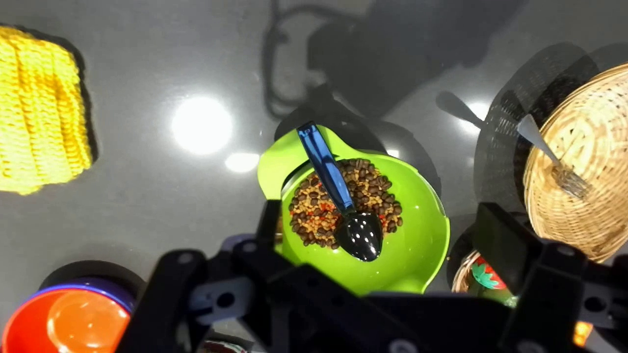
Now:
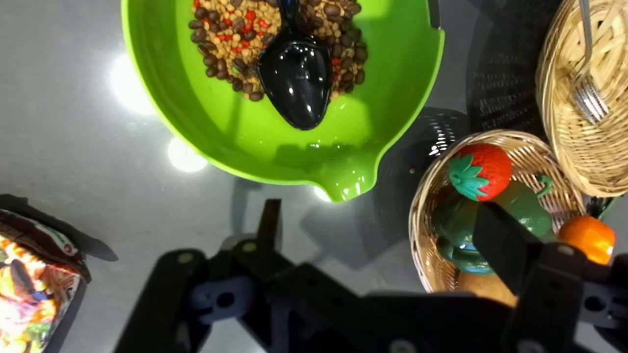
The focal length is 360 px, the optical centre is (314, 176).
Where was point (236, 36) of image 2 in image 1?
[316, 217]
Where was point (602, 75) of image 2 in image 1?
[582, 162]
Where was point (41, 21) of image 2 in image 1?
[205, 236]
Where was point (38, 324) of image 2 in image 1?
out of view
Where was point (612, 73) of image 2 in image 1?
[590, 160]
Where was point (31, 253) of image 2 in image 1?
out of view
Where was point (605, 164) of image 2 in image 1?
[592, 235]
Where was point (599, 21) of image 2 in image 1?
[571, 130]
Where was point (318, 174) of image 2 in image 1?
hidden
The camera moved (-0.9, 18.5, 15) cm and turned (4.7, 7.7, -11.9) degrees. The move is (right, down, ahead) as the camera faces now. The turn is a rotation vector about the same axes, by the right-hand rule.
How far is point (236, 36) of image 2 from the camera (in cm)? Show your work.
Match in image 1: (316, 217)
Lens distortion: small
Without the rotation = (316, 217) rotated by (-4.7, -7.7, 11.9) degrees = (256, 242)
Shift in y = 242 - 36 = 206 px
Pixels from centre = 242 - 176 = 66 px
Depth = (focal length * move down - pixels from centre * move ahead) / shift = (360 * 18.5 - 66 * 15) / 206 = (6660 - 990) / 206 = 5670 / 206 = 27.5 cm
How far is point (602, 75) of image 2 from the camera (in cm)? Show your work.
Match in image 1: (582, 162)
Lens distortion: small
Without the rotation = (582, 162) rotated by (-4.7, -7.7, 11.9) degrees = (509, 238)
Shift in y = 238 - 75 = 163 px
Pixels from centre = 238 - 176 = 62 px
Depth = (focal length * move down - pixels from centre * move ahead) / shift = (360 * 18.5 - 62 * 15) / 163 = (6660 - 930) / 163 = 5730 / 163 = 35.2 cm
